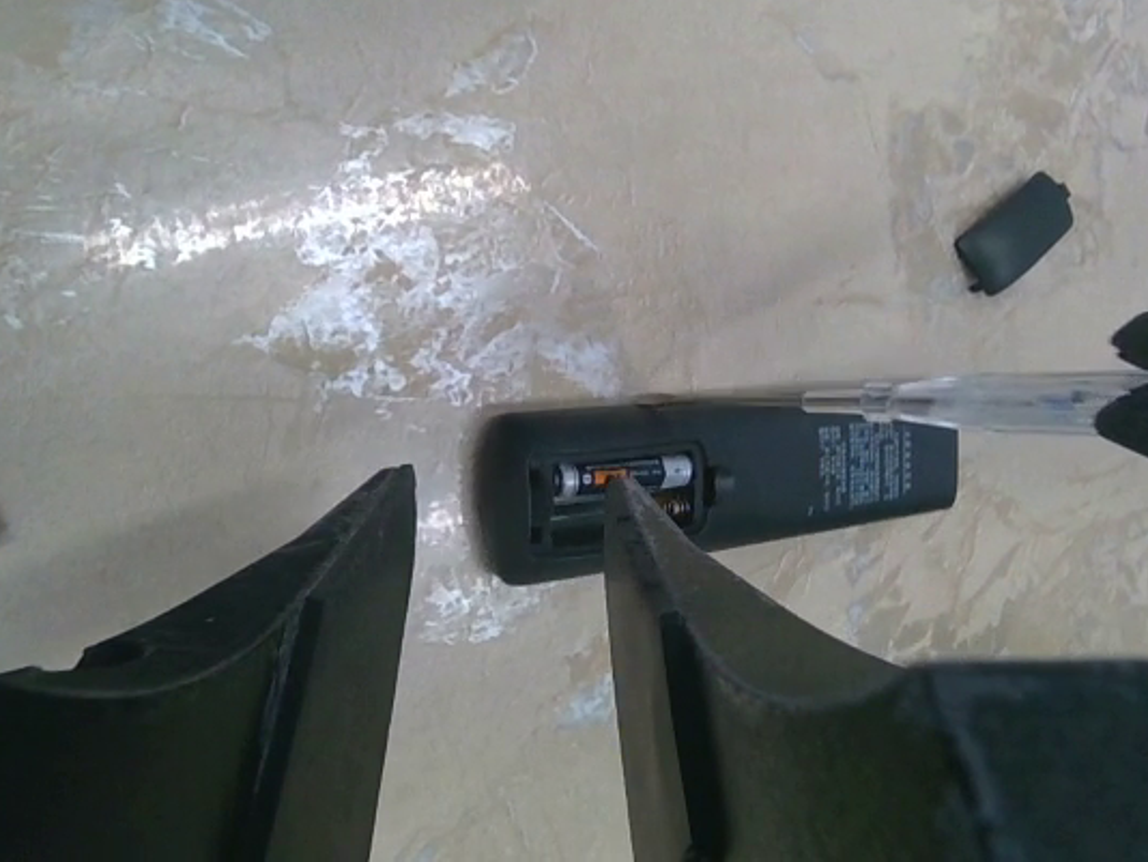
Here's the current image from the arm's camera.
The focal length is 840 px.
<question>Does the right side of the frame lie nearer to the small black cover located at (1035, 218) than the left side does?</question>
<answer>yes</answer>
<question>Going by the picture, should the small black cover located at (1035, 218) be shifted left or right to make it less off-centre?</question>
<answer>left</answer>
